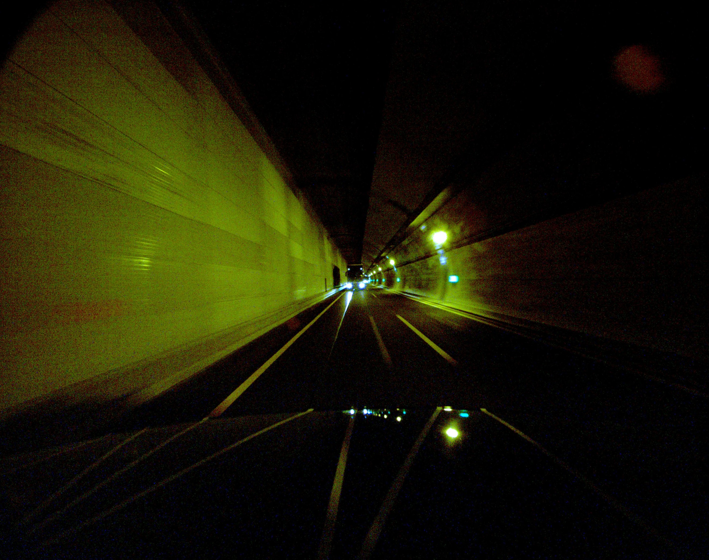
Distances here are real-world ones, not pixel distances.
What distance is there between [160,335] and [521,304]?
393 inches

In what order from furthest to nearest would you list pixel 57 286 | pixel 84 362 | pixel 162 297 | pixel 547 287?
pixel 547 287, pixel 162 297, pixel 84 362, pixel 57 286

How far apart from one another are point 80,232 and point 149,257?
3.69 feet

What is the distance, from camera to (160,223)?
4.84 metres

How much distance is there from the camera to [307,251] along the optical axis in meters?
19.2

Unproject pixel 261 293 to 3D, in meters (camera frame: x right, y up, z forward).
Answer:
(-3.67, -0.42, 9.64)

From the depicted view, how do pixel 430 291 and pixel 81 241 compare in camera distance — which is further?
pixel 430 291

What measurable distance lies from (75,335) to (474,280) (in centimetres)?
1289

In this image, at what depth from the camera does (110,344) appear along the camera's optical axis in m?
3.74

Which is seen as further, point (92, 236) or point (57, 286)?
point (92, 236)

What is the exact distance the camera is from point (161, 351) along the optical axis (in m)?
4.66

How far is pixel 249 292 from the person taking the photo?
8.61 metres

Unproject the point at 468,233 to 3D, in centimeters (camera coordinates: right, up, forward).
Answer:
(520, 228, 1152)

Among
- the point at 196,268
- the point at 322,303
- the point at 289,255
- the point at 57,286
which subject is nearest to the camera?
the point at 57,286

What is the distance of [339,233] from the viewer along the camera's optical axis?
112 feet

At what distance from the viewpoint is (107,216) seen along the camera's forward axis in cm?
380

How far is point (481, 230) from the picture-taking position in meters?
10.4

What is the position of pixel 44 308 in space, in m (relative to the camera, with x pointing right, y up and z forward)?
(-3.72, -0.31, 2.97)

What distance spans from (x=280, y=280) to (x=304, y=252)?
20.5ft

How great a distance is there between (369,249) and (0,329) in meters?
40.8

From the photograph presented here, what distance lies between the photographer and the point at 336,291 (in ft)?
107

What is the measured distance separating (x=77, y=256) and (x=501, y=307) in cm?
1120

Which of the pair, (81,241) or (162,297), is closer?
(81,241)
